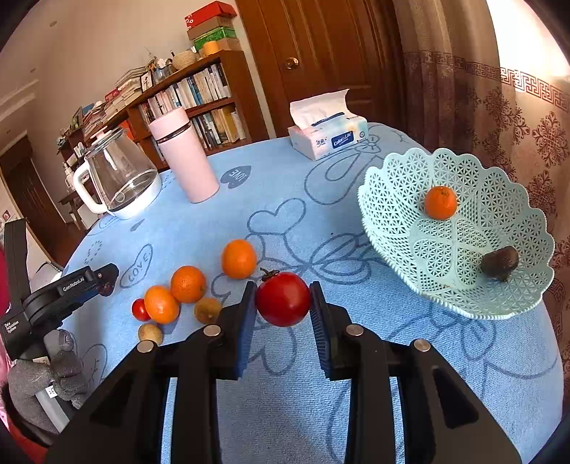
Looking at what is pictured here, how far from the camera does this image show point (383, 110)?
101.9 centimetres

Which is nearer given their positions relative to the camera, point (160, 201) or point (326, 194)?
point (326, 194)

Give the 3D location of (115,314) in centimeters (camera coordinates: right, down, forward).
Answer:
(-22.7, 11.1, 22.1)

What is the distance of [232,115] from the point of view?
3.480 ft

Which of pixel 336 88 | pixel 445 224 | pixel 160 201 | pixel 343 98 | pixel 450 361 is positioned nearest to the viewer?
pixel 450 361

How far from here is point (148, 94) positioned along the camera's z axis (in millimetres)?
995

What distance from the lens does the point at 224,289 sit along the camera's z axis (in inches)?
8.69

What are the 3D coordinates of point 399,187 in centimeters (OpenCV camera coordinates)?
(13.1, -5.1, 22.8)

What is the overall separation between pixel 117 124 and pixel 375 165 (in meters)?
1.873

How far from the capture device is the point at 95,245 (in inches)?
13.88

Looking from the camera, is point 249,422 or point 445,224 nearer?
point 249,422

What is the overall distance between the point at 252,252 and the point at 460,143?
0.891 meters

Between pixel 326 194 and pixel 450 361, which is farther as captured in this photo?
pixel 326 194

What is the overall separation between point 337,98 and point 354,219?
0.869ft

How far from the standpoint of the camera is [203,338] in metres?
0.070

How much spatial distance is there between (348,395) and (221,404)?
3.88 inches

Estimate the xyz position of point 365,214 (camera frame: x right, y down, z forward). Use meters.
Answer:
(0.068, -0.015, 0.181)

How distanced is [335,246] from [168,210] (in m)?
0.309

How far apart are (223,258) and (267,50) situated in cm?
124.1

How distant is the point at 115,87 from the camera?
0.947 m

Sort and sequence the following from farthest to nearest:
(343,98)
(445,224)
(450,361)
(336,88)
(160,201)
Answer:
(336,88) > (160,201) > (343,98) > (445,224) > (450,361)

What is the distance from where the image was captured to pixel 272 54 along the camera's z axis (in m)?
0.936

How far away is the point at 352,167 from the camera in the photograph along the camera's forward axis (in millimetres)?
321
